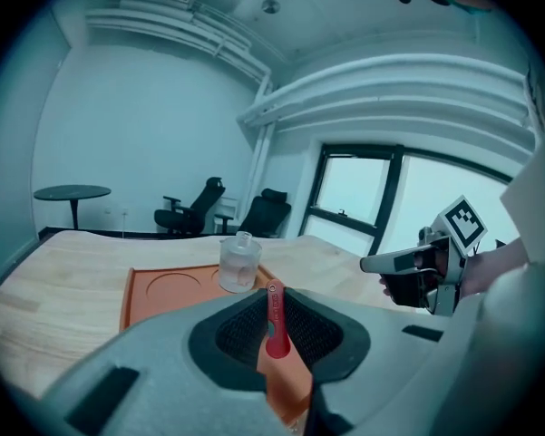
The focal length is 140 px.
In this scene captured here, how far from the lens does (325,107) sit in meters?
1.21

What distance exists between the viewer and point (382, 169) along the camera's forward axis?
3.855 ft

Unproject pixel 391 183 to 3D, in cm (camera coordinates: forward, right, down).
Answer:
(105.4, 112.8, -33.3)

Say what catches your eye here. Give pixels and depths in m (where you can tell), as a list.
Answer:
- jar [238, 262]: 0.186 m
- tray [157, 294]: 0.139 m
- red utility knife [275, 323]

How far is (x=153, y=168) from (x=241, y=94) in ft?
5.62

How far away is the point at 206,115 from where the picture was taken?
1.56 meters

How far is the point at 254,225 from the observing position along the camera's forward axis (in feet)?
5.22

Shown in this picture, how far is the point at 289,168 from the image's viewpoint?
1.73 metres

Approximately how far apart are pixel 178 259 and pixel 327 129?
5.770 ft

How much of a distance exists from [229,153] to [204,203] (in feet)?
2.92

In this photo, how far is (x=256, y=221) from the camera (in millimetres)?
1608

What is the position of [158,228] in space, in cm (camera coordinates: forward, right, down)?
(156.6, -157.7, 14.4)

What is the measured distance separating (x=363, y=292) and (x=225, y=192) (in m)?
2.09

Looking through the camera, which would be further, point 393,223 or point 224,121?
point 224,121

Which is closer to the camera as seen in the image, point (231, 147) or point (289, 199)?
point (289, 199)

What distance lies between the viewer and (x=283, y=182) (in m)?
1.79

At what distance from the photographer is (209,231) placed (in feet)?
6.78

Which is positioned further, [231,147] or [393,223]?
[231,147]
